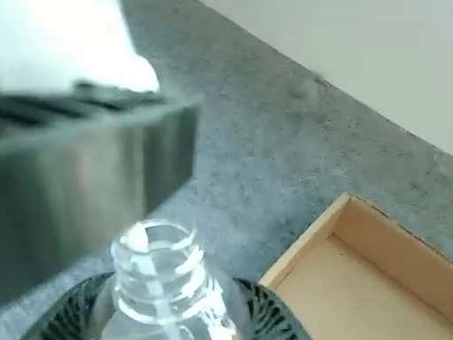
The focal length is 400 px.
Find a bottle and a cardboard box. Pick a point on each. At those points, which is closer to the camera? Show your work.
Bottle: at (170, 321), depth ≈ 9.8 cm
Cardboard box: at (375, 295), depth ≈ 27.9 cm
Compare the depths: 9.8 < 27.9
Closer: bottle
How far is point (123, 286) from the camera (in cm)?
9.9
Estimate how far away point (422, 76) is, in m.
0.372
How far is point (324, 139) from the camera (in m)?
0.377
